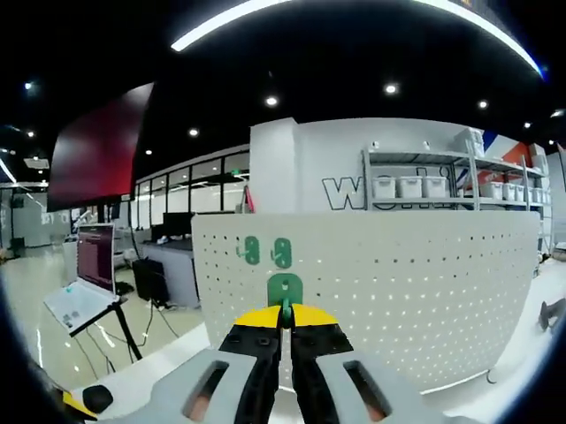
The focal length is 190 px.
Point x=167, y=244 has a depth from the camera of 219.3 cm.
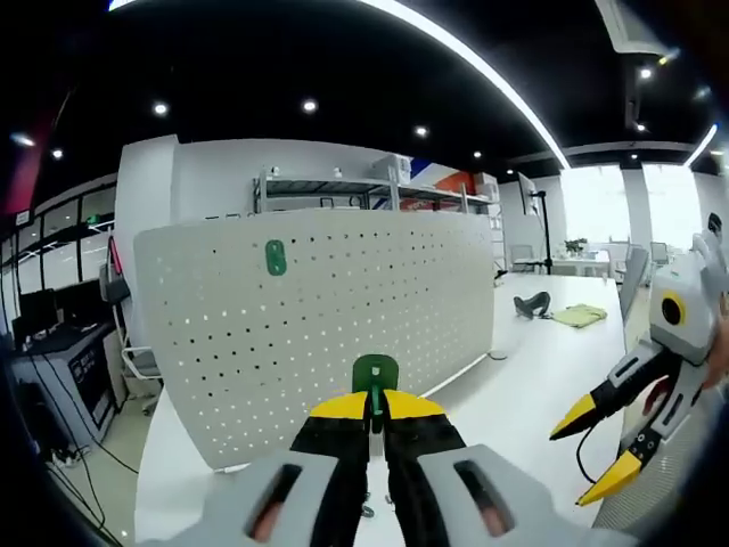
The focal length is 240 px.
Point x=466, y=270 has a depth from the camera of 50.5 cm.
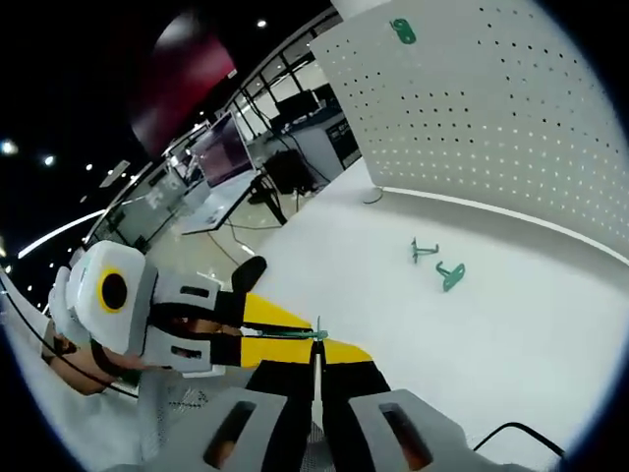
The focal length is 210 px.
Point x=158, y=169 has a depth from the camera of 435.3 cm.
